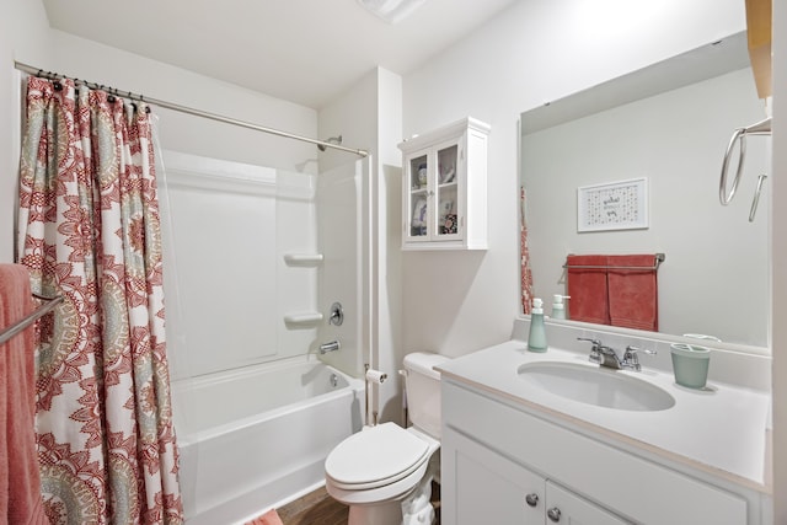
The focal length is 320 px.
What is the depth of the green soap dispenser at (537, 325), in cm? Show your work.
Opposite edges: (537, 297), (537, 352)
Physical size ≈ 22.6 cm
Apparent size = 352 - 297 = 55 px
Distance from the camera = focal length · physical size / apparent size = 320 · 22.6 / 55 = 131.5 cm
